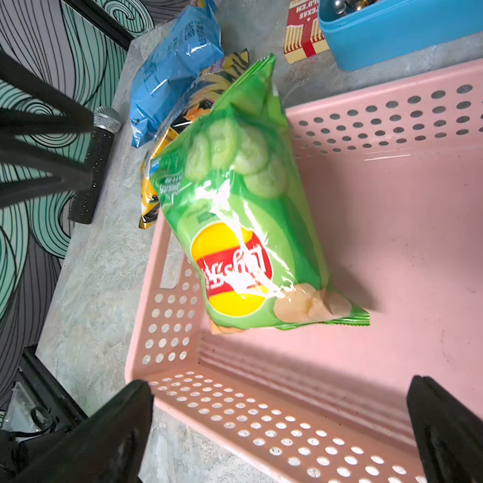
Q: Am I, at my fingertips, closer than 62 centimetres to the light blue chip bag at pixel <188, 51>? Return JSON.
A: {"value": true}
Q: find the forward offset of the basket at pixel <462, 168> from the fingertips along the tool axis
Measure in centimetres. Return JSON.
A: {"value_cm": 15.7}
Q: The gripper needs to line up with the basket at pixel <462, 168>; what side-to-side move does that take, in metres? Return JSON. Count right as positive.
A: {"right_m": 0.149}
